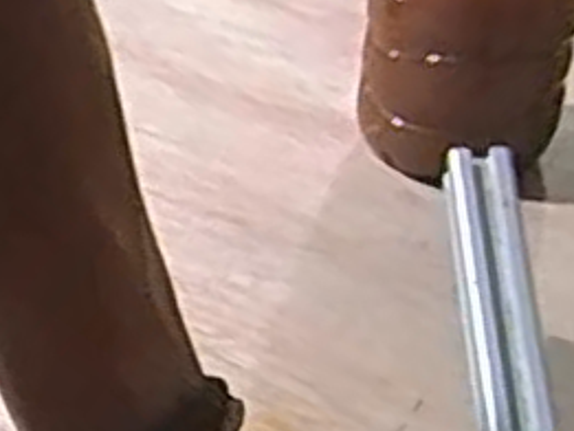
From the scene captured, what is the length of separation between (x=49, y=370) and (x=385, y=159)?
314 mm

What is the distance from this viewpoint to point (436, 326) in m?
0.475

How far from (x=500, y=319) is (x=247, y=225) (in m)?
0.150

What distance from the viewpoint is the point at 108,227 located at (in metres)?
0.281

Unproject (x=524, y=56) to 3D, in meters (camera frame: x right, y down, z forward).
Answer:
(0.092, -0.063, 0.531)

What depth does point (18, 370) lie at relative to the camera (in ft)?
0.929

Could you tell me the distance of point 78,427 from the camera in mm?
283

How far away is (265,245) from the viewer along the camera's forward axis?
51.3 centimetres

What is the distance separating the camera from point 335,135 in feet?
1.970

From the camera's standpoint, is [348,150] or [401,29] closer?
[401,29]

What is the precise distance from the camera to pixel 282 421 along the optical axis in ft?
1.405

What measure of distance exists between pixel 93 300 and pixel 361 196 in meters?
0.292

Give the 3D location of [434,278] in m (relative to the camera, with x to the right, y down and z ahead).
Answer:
(0.055, 0.024, 0.504)

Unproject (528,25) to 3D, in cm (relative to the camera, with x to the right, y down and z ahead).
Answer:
(9.1, -7.3, 51.9)

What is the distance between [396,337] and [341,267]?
1.89 inches

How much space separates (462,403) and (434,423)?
0.045 ft

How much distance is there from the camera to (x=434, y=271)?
0.509 m

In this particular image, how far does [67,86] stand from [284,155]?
310 millimetres

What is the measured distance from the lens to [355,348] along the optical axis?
0.460m
